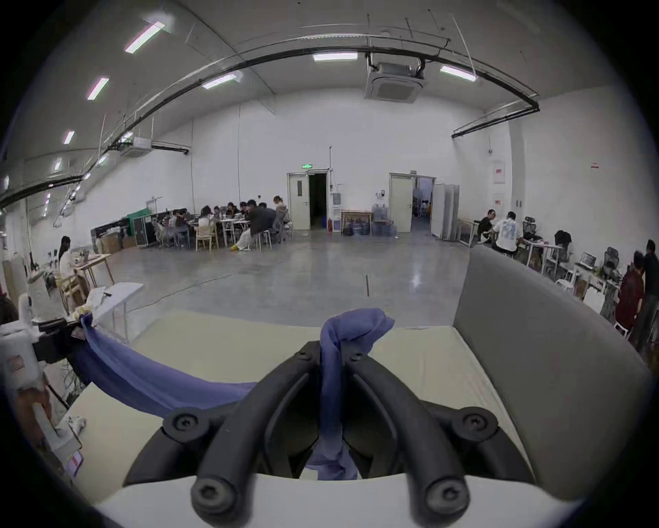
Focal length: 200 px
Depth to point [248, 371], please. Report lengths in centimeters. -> Maybe 74.8 centimeters.
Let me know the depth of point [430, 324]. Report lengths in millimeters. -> Looks like 1827 millimeters.
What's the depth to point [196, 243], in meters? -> Point [196, 243] sits about 4.593 meters away.
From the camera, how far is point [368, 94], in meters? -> Estimated at 2.736 meters.
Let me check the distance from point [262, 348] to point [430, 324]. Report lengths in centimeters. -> Best guess: 169.5 centimeters.
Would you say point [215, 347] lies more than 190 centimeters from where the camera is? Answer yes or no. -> no
